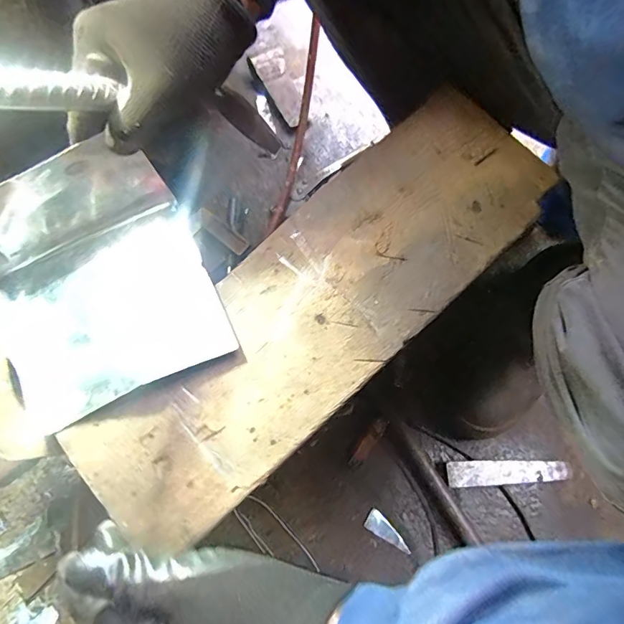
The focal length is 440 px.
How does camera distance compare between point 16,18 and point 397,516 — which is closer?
point 16,18

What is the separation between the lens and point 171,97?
302mm

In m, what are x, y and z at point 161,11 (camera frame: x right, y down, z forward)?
(-0.102, -0.204, 0.296)

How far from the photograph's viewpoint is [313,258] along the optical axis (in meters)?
0.388

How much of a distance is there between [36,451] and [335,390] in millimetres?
261

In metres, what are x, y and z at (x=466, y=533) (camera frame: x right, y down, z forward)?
(0.200, 0.287, 0.564)

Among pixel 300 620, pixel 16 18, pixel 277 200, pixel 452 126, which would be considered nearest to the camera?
pixel 300 620

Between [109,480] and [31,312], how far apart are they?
0.532 ft

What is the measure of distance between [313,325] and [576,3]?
28.1 centimetres

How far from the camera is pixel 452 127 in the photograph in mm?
431

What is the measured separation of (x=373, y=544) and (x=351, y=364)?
0.354 metres

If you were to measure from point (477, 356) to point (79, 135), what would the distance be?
527mm

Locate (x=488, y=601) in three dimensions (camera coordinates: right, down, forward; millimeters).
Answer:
(89, 146, 220)

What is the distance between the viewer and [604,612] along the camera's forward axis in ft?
0.635

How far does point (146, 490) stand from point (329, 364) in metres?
0.169

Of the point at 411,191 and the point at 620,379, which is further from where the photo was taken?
the point at 411,191

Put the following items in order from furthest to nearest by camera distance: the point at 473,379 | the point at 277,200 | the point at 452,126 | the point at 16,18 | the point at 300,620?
the point at 277,200 → the point at 473,379 → the point at 452,126 → the point at 16,18 → the point at 300,620

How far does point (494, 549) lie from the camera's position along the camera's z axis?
258 mm

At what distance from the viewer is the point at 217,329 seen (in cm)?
40.9

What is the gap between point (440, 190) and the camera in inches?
16.14

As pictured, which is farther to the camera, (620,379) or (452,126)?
(452,126)

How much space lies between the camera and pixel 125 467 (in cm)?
33.3

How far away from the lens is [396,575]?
55.9 cm
